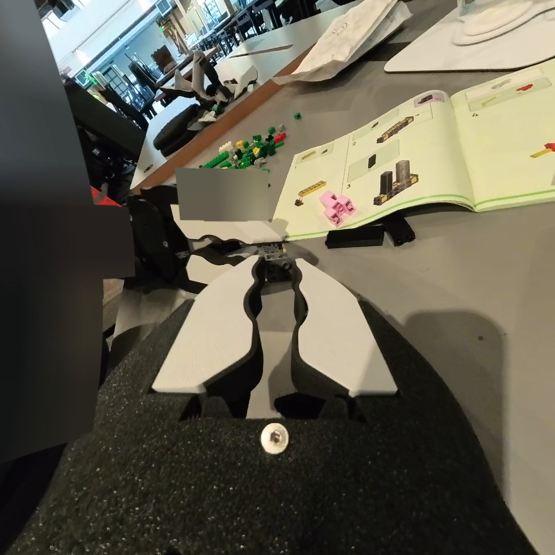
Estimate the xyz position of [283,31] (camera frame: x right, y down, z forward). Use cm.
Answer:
(2.3, -93.6, 88.7)

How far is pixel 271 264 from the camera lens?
143 mm

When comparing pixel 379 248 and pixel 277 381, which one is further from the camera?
pixel 379 248

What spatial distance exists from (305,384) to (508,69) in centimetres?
37.7

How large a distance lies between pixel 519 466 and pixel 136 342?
0.332 meters

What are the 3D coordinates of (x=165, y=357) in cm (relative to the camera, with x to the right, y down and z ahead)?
(-3.4, 2.4, 7.1)

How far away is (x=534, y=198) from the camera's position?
15.4 centimetres

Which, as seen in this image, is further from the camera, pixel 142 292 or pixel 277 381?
pixel 142 292

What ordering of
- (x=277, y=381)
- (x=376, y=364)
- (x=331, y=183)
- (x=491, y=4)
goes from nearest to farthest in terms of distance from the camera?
(x=376, y=364)
(x=277, y=381)
(x=331, y=183)
(x=491, y=4)

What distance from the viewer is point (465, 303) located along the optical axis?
14.3 cm

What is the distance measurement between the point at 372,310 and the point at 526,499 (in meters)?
0.102

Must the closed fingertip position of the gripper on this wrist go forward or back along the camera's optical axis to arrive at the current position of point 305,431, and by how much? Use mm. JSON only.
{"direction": "back", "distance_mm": 93}

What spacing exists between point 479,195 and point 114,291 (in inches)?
22.05

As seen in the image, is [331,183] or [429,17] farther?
[429,17]

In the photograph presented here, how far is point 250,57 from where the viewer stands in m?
0.908

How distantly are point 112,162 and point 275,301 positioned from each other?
183.70 inches

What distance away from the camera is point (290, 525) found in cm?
3.9

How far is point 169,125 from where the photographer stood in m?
0.651

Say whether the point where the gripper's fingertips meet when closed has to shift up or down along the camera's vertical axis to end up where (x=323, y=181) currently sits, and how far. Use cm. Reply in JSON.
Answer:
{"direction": "up", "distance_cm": 10.7}

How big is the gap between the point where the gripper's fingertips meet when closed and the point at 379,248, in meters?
0.100

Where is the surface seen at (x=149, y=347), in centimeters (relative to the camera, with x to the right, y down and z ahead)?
(-4.1, 2.2, 7.4)

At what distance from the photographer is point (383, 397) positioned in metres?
0.062

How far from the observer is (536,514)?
92 millimetres

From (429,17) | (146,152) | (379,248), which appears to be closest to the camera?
(379,248)

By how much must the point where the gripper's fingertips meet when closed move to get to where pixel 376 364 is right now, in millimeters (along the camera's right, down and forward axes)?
(29, 36, -74)

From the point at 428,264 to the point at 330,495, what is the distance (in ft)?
0.546

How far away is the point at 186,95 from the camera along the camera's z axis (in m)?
0.667
